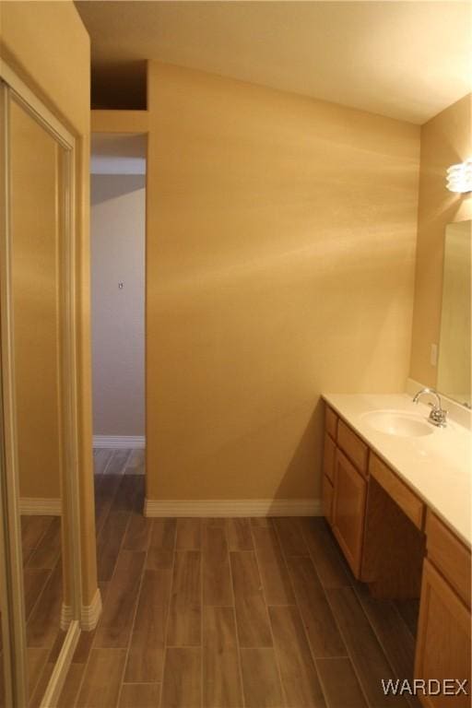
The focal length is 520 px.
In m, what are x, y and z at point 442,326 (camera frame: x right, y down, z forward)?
(1.09, -0.14, 2.73)

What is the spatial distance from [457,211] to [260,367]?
1359 mm

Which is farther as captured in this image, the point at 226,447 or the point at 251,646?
the point at 226,447

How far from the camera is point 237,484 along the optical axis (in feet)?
10.6

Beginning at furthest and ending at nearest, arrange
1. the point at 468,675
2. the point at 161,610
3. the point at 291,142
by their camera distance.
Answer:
the point at 291,142 → the point at 161,610 → the point at 468,675

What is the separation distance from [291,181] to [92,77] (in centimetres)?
137

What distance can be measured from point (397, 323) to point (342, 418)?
0.81 m

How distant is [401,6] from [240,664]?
2546 millimetres

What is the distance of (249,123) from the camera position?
296cm

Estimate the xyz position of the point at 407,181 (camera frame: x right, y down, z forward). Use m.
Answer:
(1.00, -1.01, 3.04)

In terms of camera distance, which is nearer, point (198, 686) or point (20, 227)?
point (20, 227)

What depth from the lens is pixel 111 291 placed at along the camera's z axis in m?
4.39

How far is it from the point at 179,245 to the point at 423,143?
1517 millimetres

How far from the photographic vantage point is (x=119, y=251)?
4328 millimetres

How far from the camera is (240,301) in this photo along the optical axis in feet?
10.1

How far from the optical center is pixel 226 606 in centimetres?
236

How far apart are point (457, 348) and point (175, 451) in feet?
5.57

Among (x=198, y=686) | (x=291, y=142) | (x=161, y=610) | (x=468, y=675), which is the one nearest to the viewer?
(x=468, y=675)

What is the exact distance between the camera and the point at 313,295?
311cm

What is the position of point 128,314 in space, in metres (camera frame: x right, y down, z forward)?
(-0.91, -0.33, 4.41)

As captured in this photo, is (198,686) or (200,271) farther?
(200,271)

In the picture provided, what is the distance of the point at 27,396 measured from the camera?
156 cm

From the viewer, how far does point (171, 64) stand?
288 centimetres
